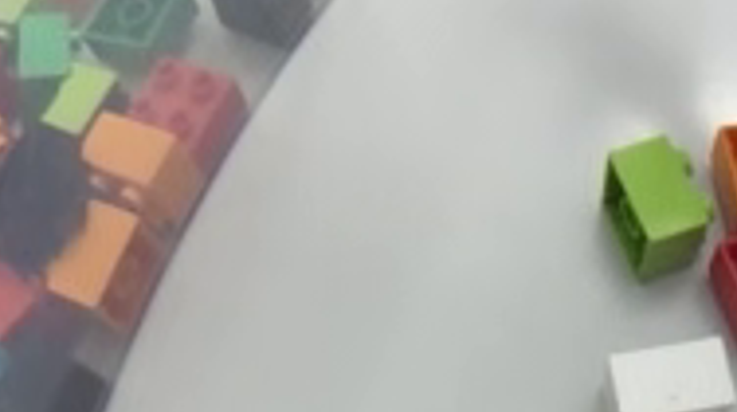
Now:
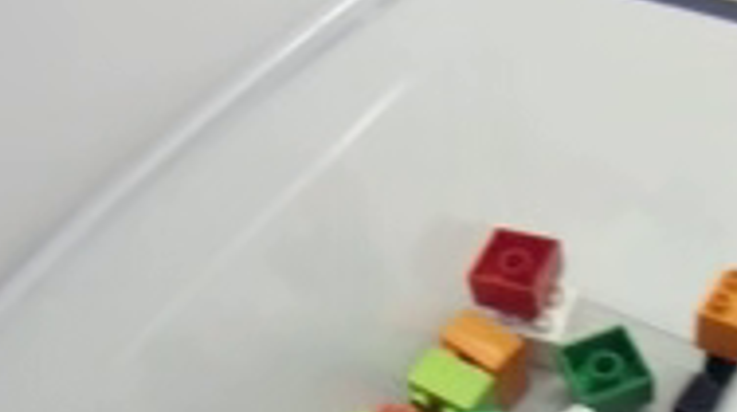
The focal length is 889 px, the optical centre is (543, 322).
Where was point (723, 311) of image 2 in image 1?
out of view
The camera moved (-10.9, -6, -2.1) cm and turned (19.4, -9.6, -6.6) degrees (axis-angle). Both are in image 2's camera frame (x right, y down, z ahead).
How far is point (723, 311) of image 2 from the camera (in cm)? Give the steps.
Same point in image 1: out of view, so can't triangulate
Estimated depth ≈ 33.9 cm
